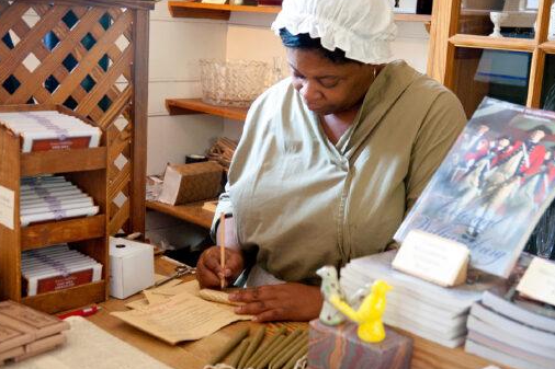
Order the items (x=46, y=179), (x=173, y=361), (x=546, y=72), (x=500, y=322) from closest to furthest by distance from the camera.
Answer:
1. (x=500, y=322)
2. (x=173, y=361)
3. (x=46, y=179)
4. (x=546, y=72)

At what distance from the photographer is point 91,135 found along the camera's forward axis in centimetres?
173

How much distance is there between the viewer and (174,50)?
12.6 ft

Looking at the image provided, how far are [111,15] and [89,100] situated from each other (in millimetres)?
241

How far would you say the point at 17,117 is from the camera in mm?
1780

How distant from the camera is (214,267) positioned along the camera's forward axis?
187cm

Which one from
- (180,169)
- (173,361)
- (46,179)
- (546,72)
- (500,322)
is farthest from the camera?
(180,169)

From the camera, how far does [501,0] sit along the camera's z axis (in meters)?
2.56

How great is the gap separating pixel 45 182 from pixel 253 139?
1.85 feet

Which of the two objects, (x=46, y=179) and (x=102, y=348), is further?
(x=46, y=179)

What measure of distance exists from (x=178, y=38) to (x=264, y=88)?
556mm

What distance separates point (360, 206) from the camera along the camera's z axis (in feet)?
5.90

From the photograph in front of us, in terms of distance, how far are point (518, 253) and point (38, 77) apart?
1.33m

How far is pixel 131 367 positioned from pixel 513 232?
2.46ft

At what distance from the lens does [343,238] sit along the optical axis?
1827 mm

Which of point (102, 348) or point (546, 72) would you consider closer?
point (102, 348)

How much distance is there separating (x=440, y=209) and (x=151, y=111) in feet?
8.96

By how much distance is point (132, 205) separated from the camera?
219 cm

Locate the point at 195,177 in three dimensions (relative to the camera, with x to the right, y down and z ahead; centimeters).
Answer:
(-38, -3, 357)

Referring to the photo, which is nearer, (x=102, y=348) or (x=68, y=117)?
(x=102, y=348)

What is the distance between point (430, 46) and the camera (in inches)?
107

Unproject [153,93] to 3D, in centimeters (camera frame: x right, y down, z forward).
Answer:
(-61, -45, 376)

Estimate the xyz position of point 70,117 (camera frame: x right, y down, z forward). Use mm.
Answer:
(-501, -162, 1857)
